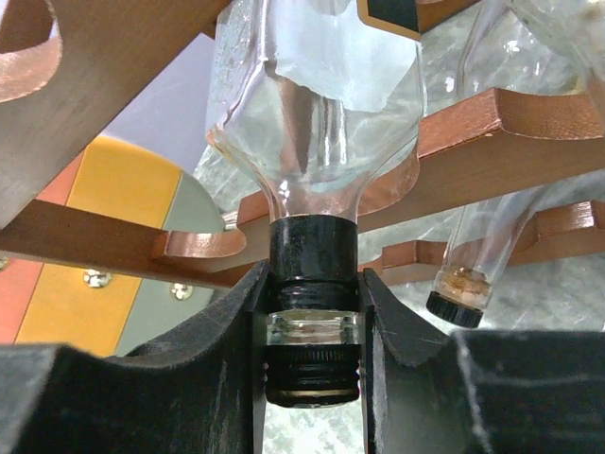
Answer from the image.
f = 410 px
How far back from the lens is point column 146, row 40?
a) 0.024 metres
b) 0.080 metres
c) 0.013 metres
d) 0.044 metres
b
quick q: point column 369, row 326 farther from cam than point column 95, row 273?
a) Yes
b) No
b
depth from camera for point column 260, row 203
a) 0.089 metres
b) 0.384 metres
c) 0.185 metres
c
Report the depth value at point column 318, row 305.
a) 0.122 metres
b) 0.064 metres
a
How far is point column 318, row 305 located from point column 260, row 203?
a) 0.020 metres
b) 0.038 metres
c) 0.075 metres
c
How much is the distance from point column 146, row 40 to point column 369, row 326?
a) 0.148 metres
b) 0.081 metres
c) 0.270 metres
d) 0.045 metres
b
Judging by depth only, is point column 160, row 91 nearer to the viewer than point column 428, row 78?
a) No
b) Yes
a
